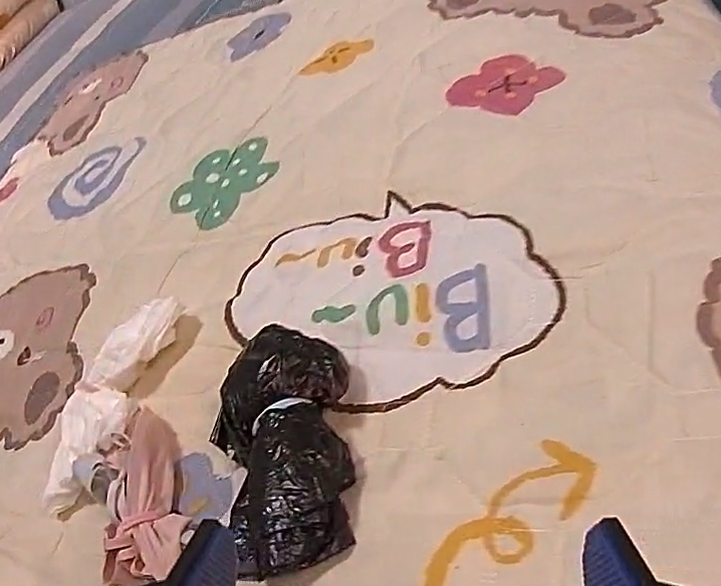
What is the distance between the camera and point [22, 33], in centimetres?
I'd say 160 cm.
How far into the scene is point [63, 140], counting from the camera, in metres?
I'd say 0.69 m.
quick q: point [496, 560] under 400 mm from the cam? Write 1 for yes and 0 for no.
1
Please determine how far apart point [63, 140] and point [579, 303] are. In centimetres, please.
It's about 65 cm.
